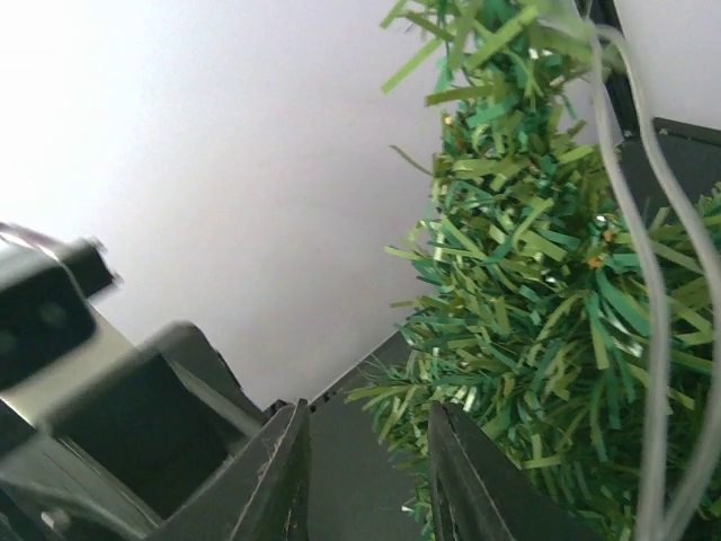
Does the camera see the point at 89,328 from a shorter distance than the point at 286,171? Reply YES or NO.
YES
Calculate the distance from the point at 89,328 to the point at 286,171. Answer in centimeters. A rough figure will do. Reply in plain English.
Straight-line distance, the point at 89,328 to the point at 286,171: 42 centimetres.
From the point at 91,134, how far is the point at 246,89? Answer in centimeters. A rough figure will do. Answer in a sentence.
Measured point to point, the point at 91,134 and the point at 246,89 are 18 centimetres apart.
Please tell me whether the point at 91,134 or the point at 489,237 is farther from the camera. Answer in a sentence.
Looking at the point at 91,134 and the point at 489,237, the one further back is the point at 91,134.
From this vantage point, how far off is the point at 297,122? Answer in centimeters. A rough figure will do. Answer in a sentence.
The point at 297,122 lies at roughly 55 centimetres from the camera.
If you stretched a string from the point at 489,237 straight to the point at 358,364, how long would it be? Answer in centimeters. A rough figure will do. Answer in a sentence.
The point at 489,237 and the point at 358,364 sit about 64 centimetres from each other.
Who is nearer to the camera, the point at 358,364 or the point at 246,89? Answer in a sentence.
Between the point at 246,89 and the point at 358,364, the nearer to the camera turns out to be the point at 246,89.
